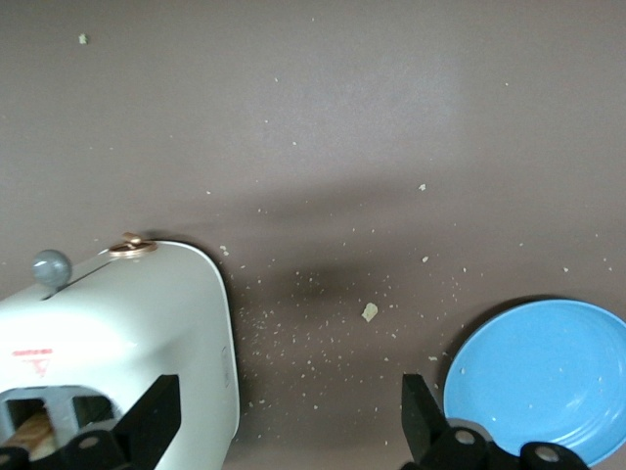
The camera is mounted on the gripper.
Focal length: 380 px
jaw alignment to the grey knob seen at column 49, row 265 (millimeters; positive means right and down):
-152, -40
